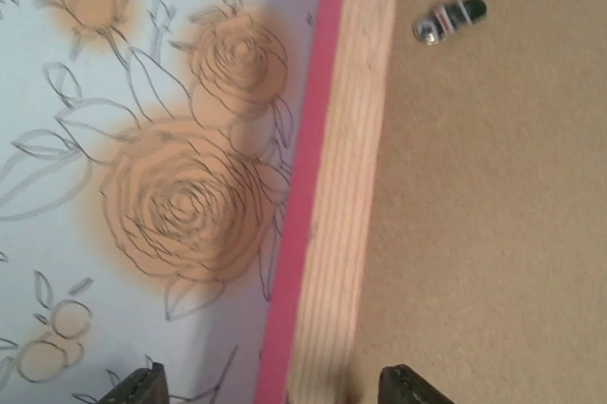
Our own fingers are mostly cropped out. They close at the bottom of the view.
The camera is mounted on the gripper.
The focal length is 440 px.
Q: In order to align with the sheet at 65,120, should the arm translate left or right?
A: Left
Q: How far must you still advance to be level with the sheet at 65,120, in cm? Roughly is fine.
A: About 3 cm
